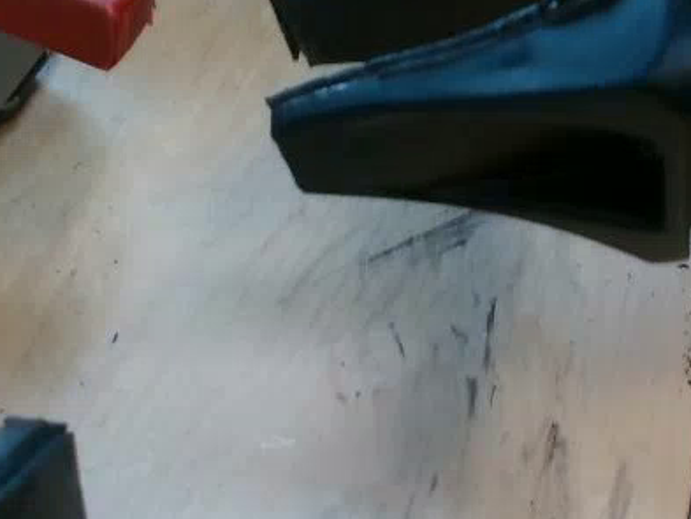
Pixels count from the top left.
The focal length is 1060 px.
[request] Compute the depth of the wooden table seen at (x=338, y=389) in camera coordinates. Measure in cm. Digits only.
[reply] 31.6
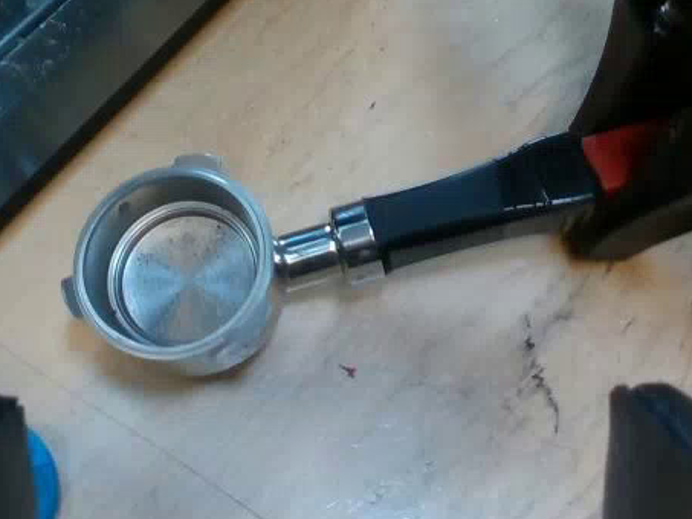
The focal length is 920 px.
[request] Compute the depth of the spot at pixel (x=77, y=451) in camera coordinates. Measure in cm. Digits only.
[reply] 28.0
